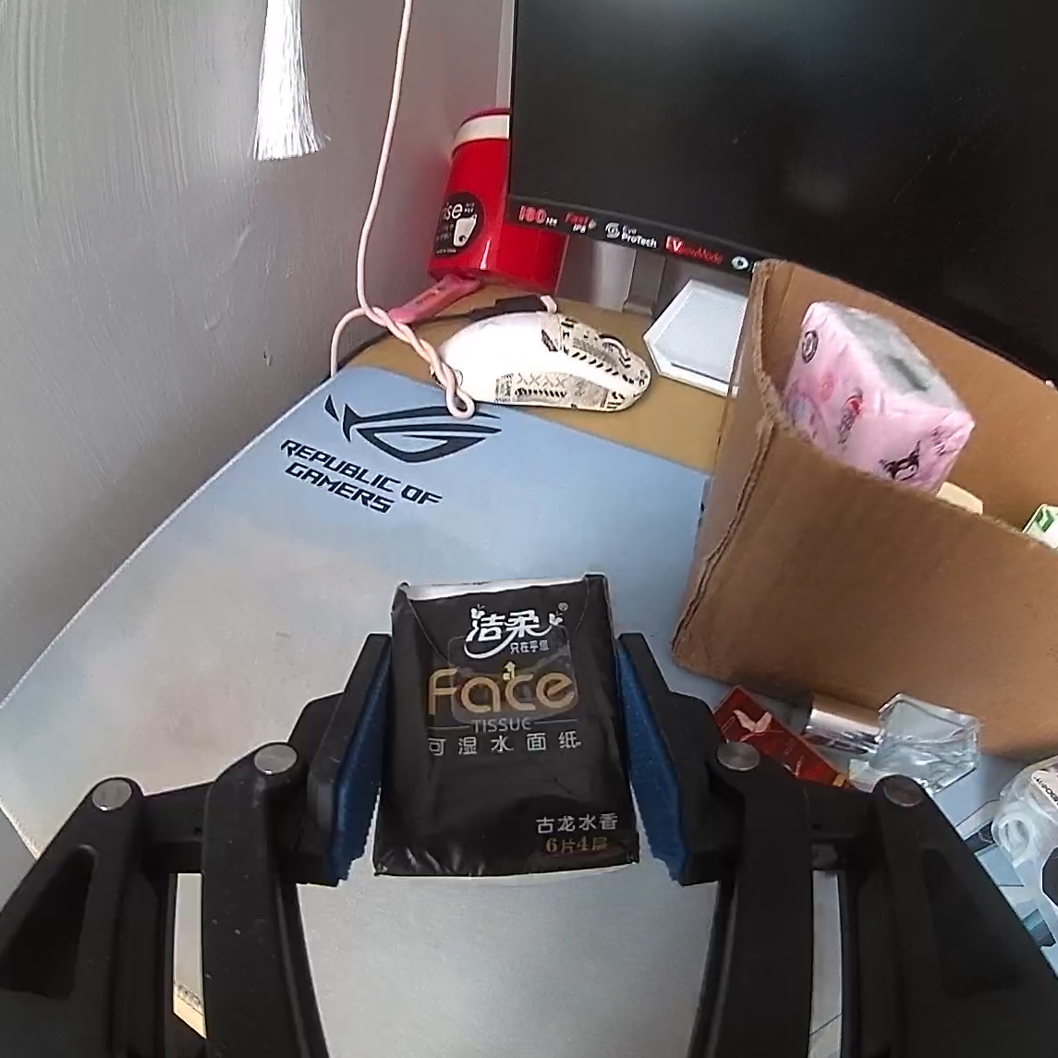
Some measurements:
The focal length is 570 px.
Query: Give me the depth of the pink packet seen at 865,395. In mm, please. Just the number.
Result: 137
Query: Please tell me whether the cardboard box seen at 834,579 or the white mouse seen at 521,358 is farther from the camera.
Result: white mouse
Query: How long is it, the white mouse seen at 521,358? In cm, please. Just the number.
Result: 11.6
